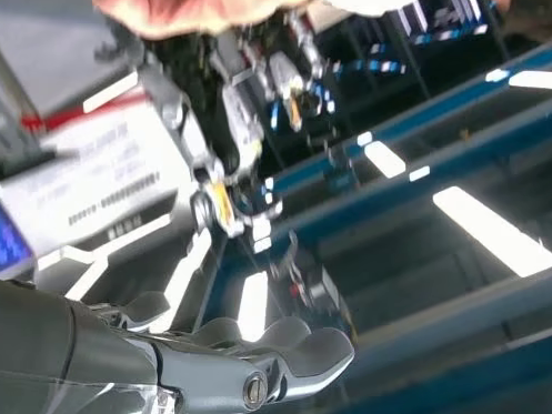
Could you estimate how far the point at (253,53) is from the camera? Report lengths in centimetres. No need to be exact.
about 457 cm
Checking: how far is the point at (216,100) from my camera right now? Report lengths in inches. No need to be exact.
about 81 in
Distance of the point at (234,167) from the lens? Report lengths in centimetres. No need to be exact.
about 208 cm
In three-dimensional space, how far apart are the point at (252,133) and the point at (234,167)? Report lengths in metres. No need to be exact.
about 0.20 m
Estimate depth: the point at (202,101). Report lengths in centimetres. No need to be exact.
about 200 cm
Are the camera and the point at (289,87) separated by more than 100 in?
yes
